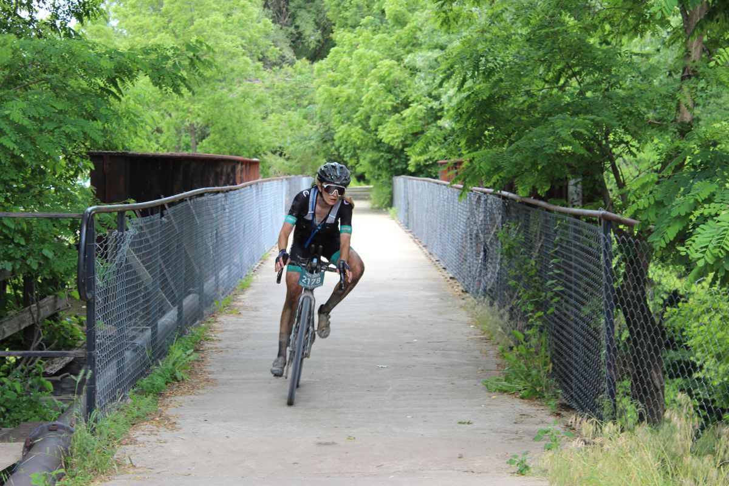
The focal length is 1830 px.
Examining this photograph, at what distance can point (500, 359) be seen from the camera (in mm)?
18328

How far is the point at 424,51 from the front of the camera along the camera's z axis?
62625 millimetres

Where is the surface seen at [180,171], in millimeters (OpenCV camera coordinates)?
(-2743, -1071, 27234)

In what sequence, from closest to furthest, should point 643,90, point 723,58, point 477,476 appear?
point 477,476, point 723,58, point 643,90

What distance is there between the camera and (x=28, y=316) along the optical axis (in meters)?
18.8

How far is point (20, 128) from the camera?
15.4 meters

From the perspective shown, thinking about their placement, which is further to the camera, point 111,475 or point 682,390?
point 682,390

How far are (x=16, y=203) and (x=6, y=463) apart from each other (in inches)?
201

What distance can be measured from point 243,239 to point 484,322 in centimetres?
1115

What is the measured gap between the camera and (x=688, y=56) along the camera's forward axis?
16.0m

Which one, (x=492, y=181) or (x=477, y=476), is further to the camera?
(x=492, y=181)

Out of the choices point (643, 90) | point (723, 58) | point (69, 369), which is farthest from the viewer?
point (69, 369)

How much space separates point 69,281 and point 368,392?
3684 millimetres

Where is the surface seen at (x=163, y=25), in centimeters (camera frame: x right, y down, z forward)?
(-745, -804, 6775)

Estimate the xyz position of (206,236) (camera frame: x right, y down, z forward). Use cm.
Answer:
(-200, -9, 2314)

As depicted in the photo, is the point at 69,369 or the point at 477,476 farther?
the point at 69,369

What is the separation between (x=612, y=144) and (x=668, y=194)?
15.8 feet

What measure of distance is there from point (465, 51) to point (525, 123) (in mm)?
876

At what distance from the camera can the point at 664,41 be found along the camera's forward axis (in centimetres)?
1889

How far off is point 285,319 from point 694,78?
399 centimetres

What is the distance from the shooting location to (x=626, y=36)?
1958 cm

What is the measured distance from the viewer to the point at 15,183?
1633cm

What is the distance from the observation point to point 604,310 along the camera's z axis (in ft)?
40.3
